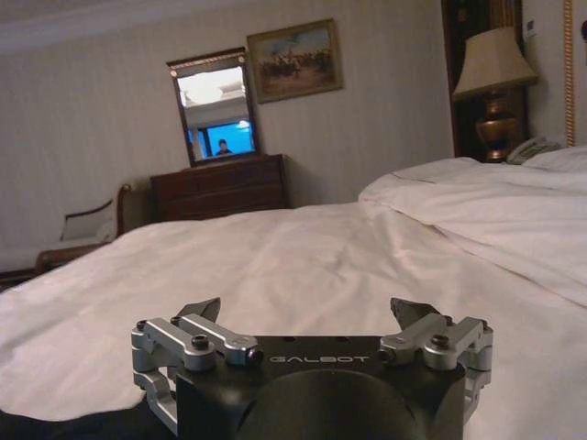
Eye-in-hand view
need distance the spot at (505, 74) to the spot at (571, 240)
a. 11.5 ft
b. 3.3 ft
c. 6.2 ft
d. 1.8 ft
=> c
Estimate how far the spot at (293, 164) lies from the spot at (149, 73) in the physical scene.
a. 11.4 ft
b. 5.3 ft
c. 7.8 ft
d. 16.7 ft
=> b
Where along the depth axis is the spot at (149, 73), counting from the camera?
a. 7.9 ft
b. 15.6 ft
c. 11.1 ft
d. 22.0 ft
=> c
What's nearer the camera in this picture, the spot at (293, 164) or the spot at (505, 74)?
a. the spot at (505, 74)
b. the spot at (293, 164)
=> a
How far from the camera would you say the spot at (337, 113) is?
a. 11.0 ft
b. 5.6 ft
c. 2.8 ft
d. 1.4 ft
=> a
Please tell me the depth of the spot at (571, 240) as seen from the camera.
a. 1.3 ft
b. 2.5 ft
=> a
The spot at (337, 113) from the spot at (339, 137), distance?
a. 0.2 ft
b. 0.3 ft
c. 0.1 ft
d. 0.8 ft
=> d
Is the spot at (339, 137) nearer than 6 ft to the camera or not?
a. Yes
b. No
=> b
